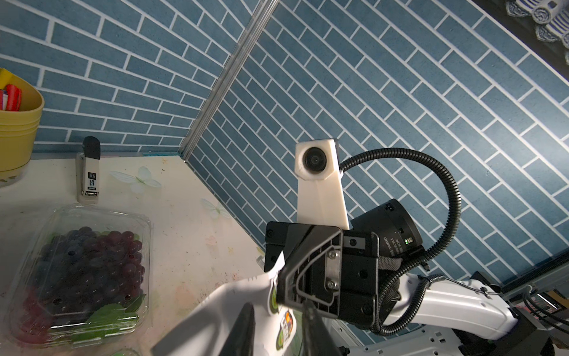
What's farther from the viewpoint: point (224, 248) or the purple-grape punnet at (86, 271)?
Point (224, 248), by depth.

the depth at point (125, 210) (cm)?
46.1 cm, roughly.

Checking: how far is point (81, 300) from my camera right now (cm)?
25.8 cm or so.

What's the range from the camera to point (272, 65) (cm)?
Its depth is about 65.5 cm.

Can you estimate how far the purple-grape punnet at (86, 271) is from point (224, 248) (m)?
~0.334 m

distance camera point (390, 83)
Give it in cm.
Estimated at 55.8 cm.

